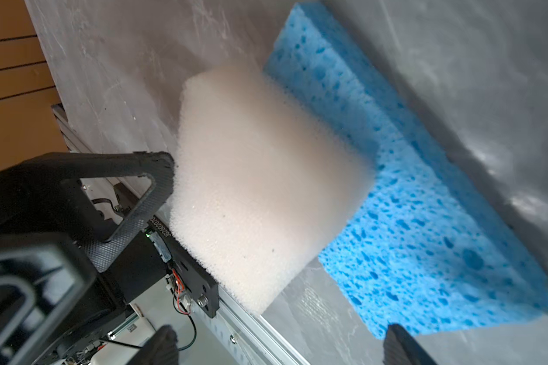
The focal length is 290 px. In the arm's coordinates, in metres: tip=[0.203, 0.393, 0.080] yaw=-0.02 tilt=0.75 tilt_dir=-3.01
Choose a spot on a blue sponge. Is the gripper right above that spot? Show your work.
Blue sponge: pixel (431, 266)
Where the gripper would land: (356, 248)
Offset right in the picture ≈ 0.029 m
Offset up in the picture ≈ 0.011 m (measured in the arm's xy plane; from this camera angle, the point appears below the landing spot)
Picture right, in the arm's axes = (cos(yaw), sin(yaw)) = (cos(-0.02), sin(-0.02)) = (1.000, -0.020)
Picture up, in the arm's axes = (-sin(yaw), cos(yaw)) = (0.020, 1.000)
Move = offset right × picture right + offset up × picture up = 0.029 × (1.000, -0.020) + 0.011 × (0.020, 1.000) = (0.029, 0.010) m
Target = tip + move = (0.203, 0.393) + (0.029, 0.010) = (0.232, 0.403) m
Distance to move = √(0.029² + 0.010²) = 0.031 m
Lined up (within 0.02 m)? 0.031 ≥ 0.02, so no
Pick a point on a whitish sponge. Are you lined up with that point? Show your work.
Whitish sponge: pixel (270, 183)
Where the gripper would land: (356, 248)
Offset right in the picture ≈ -0.023 m
Offset up in the picture ≈ 0.035 m
Picture right, in the arm's axes = (cos(yaw), sin(yaw)) = (cos(-0.02), sin(-0.02)) = (1.000, -0.020)
Picture up, in the arm's axes = (-sin(yaw), cos(yaw)) = (0.020, 1.000)
Move = offset right × picture right + offset up × picture up = -0.023 × (1.000, -0.020) + 0.035 × (0.020, 1.000) = (-0.022, 0.035) m
Target = tip + move = (0.203, 0.393) + (-0.022, 0.035) = (0.181, 0.428) m
Distance to move = √((-0.022)² + 0.035²) = 0.041 m
Lined up (within 0.02 m)? 0.041 ≥ 0.02, so no
